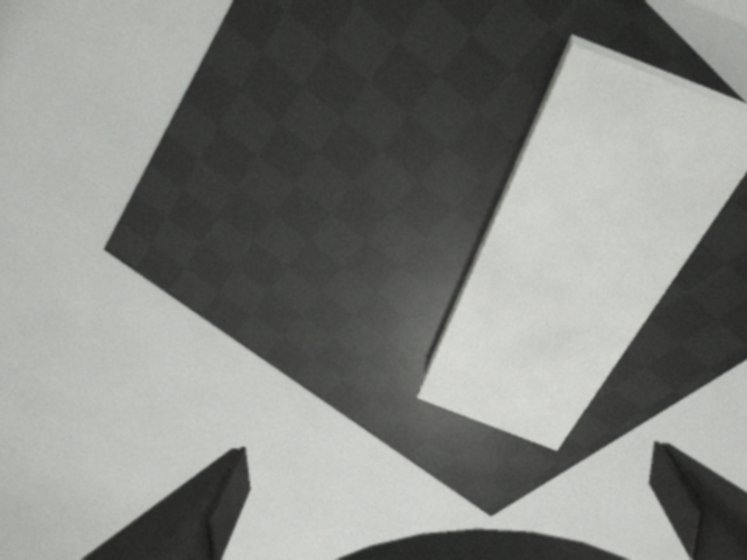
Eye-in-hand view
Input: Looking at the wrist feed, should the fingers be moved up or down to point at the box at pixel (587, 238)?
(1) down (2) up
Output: (2)
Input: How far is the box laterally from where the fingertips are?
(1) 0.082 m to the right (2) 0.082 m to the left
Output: (1)
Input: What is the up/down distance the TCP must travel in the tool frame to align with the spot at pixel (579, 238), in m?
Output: 0.013 m up
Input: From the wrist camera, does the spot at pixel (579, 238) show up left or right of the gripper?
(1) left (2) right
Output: (2)
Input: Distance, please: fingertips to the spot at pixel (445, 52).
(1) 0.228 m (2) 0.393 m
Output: (1)
